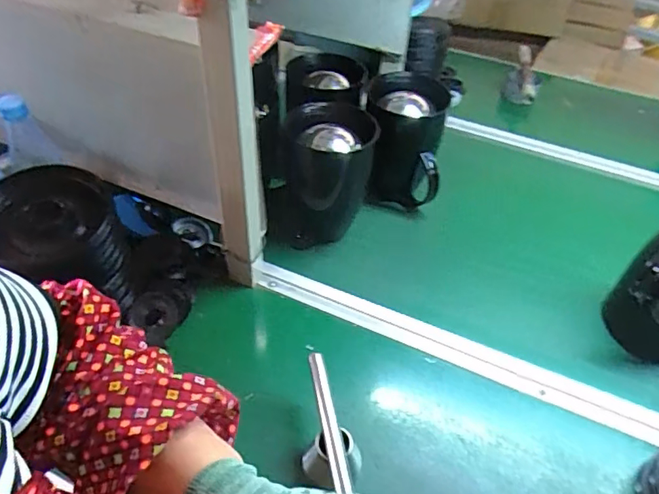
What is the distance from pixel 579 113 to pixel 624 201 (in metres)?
0.298

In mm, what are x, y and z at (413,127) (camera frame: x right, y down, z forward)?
(131, -186, 813)

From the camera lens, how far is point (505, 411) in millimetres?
623

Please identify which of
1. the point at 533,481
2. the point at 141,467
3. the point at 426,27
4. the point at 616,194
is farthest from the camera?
the point at 426,27

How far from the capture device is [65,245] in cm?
58.3

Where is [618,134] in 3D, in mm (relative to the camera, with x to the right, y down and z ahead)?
(667, -260, 1212)

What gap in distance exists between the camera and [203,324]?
0.684 meters

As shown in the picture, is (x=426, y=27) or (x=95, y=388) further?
(x=426, y=27)

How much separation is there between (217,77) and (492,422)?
19.49 inches

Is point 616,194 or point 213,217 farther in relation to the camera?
point 616,194

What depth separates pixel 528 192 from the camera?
1064 mm

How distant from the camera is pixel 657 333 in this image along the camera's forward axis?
694 mm

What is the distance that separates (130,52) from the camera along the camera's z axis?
1.994ft

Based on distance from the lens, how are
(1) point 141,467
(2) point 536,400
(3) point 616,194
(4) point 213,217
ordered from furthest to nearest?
1. (3) point 616,194
2. (4) point 213,217
3. (2) point 536,400
4. (1) point 141,467

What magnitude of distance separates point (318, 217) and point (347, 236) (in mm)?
60

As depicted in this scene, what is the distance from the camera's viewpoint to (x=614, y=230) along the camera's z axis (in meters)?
1.036

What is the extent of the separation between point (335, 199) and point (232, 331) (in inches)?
9.52

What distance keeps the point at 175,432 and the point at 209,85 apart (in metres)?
0.378

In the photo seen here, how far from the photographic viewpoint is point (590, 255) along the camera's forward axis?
106.8cm

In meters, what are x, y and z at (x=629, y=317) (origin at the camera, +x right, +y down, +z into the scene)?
(0.401, 0.094, 0.700)

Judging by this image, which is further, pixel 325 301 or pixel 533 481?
pixel 325 301

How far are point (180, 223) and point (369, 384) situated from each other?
37.0 cm

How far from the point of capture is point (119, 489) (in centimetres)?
31.8
